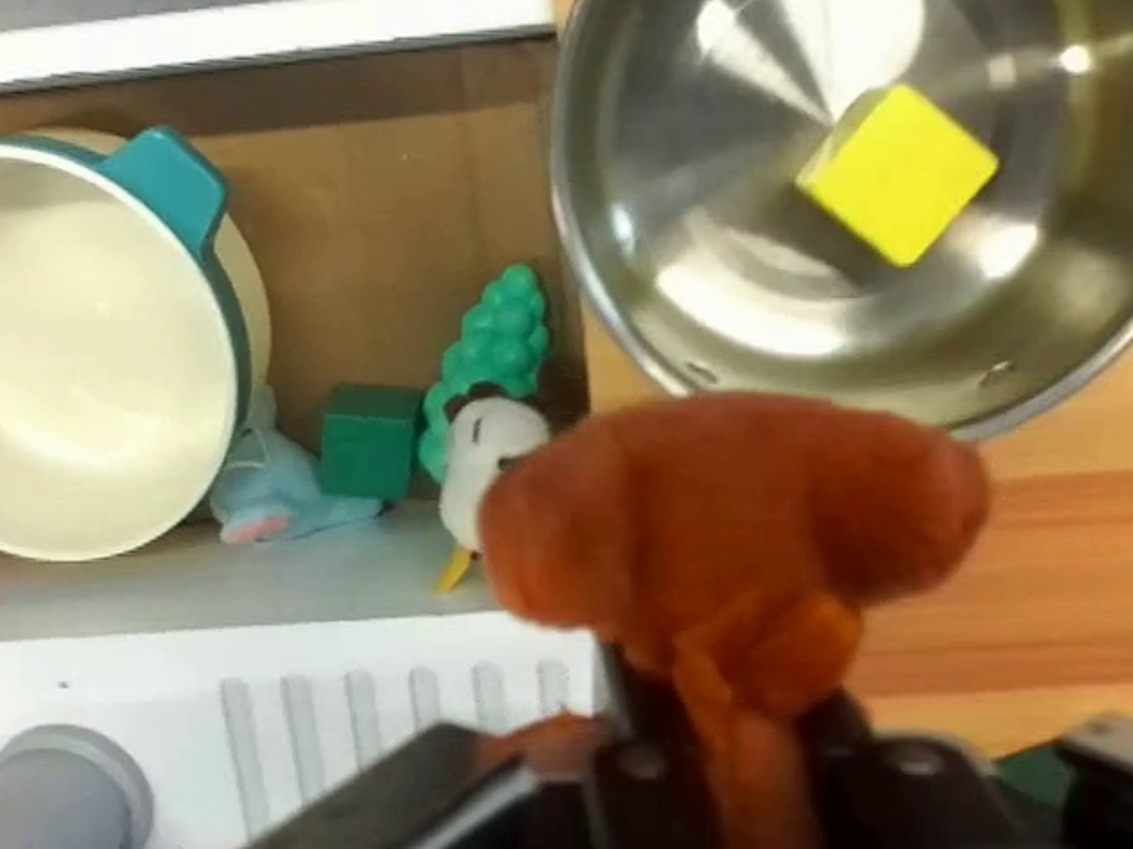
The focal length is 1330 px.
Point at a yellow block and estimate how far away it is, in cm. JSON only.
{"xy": [900, 177], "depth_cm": 31.3}
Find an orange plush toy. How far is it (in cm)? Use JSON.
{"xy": [732, 508], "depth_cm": 14.7}
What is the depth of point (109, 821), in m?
0.383
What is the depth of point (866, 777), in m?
0.127
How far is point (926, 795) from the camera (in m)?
0.122
